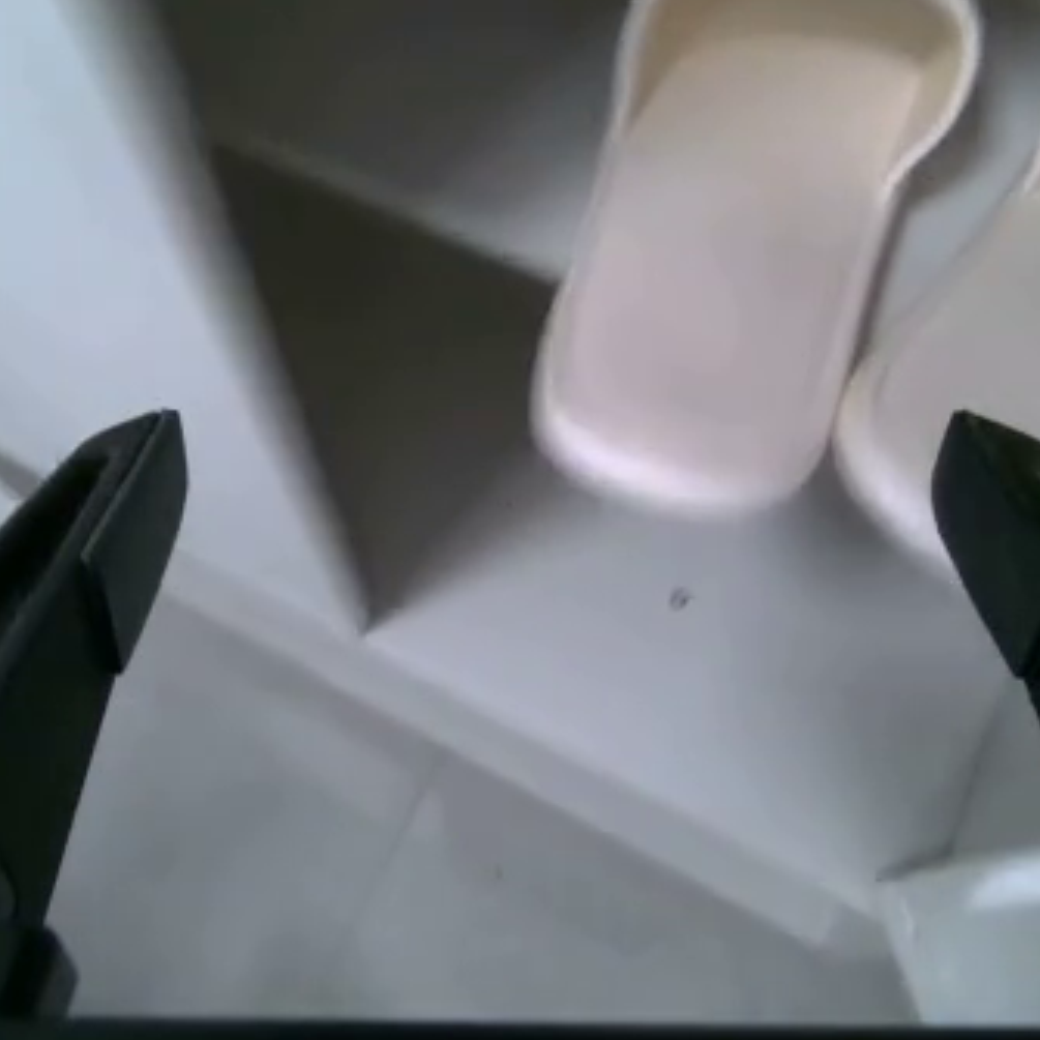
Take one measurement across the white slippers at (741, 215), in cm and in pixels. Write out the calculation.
Physical size ≈ 8.1 cm
Edges: (598, 168), (878, 261)
Size in pixels = √((878 - 598)² + (261 - 168)²) = 295 px
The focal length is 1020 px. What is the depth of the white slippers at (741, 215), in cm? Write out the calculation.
Distance = focal length · physical size / size in pixels = 1020 · 8.1 / 295 = 28.0 cm
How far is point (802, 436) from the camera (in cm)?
24.7
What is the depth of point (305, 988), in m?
0.567
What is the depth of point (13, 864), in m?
0.083
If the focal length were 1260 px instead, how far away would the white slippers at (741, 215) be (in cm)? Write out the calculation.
Distance = focal length · physical size / size in pixels = 1260 · 8.1 / 295 = 34.6 cm
